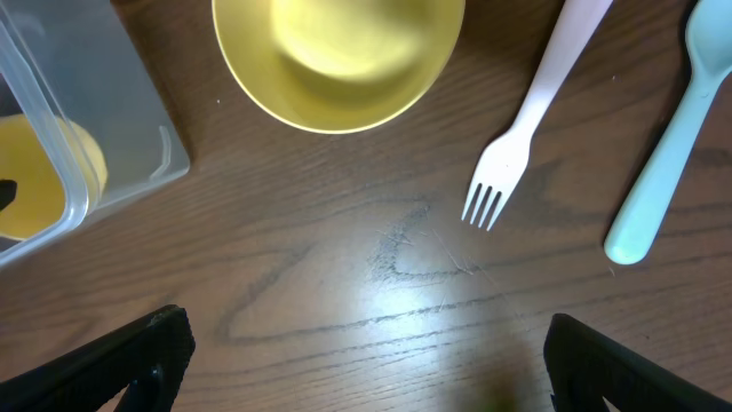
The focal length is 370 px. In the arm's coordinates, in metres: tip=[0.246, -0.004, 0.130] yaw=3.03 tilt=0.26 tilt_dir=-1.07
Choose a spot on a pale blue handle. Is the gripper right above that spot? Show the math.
Pale blue handle: at (638, 219)
Where the gripper would land: (399, 212)
Error right in the picture ~ 0.134 m
Error up in the picture ~ 0.004 m
Picture right, in the arm's axes = (cos(yaw), sin(yaw)) = (cos(3.03), sin(3.03)) = (-0.994, 0.111)
Picture up, in the arm's axes = (-sin(yaw), cos(yaw)) = (-0.111, -0.994)
Move = error right * picture right + error up * picture up = 0.134 * (-0.994, 0.111) + 0.004 * (-0.111, -0.994) = (-0.134, 0.011) m
Target = tip + move = (0.246, -0.004) + (-0.134, 0.011) = (0.112, 0.007) m
Length of the move = sqrt((-0.134)**2 + 0.011**2) = 0.134 m
Lined up (within 0.02 m)? 0.134 >= 0.02, so no
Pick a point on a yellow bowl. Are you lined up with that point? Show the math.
Yellow bowl: at (336, 62)
Where the gripper would land: (399, 212)
Error right in the picture ~ -0.039 m
Error up in the picture ~ 0.089 m
Picture right, in the arm's axes = (cos(yaw), sin(yaw)) = (cos(3.03), sin(3.03)) = (-0.994, 0.111)
Picture up, in the arm's axes = (-sin(yaw), cos(yaw)) = (-0.111, -0.994)
Move = error right * picture right + error up * picture up = -0.039 * (-0.994, 0.111) + 0.089 * (-0.111, -0.994) = (0.029, -0.093) m
Target = tip + move = (0.246, -0.004) + (0.029, -0.093) = (0.275, -0.097) m
Length of the move = sqrt(0.029**2 + (-0.093)**2) = 0.097 m
Lined up (within 0.02 m)? 0.097 >= 0.02, so no
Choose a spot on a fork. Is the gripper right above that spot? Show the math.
Fork: at (504, 158)
Where the gripper would land: (399, 212)
Error right in the picture ~ 0.059 m
Error up in the picture ~ 0.036 m
Picture right, in the arm's axes = (cos(yaw), sin(yaw)) = (cos(3.03), sin(3.03)) = (-0.994, 0.111)
Picture up, in the arm's axes = (-sin(yaw), cos(yaw)) = (-0.111, -0.994)
Move = error right * picture right + error up * picture up = 0.059 * (-0.994, 0.111) + 0.036 * (-0.111, -0.994) = (-0.063, -0.029) m
Target = tip + move = (0.246, -0.004) + (-0.063, -0.029) = (0.183, -0.033) m
Length of the move = sqrt((-0.063)**2 + (-0.029)**2) = 0.069 m
Lined up (within 0.02 m)? 0.069 >= 0.02, so no
